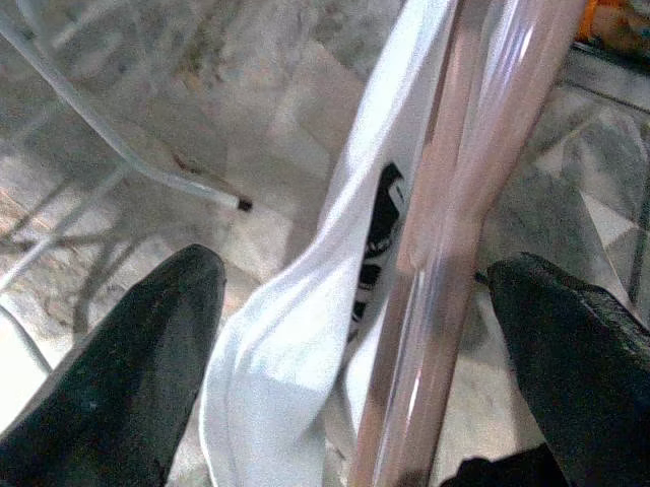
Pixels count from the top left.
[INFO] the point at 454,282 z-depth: 0.096m
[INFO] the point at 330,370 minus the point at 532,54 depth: 0.083m
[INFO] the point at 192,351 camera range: 0.082m
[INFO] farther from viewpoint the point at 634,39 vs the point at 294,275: the point at 634,39
